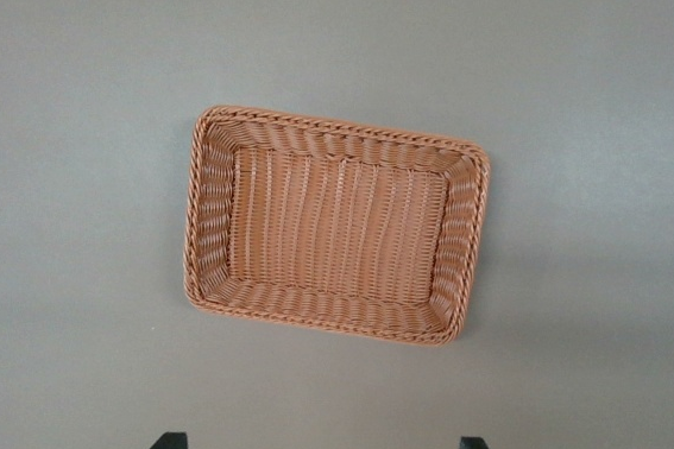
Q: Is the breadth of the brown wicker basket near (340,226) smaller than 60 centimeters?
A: yes
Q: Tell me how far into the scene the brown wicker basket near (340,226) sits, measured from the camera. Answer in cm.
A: The depth is 59.9 centimeters.
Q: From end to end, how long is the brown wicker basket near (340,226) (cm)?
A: I'd guess 34.2 centimeters.
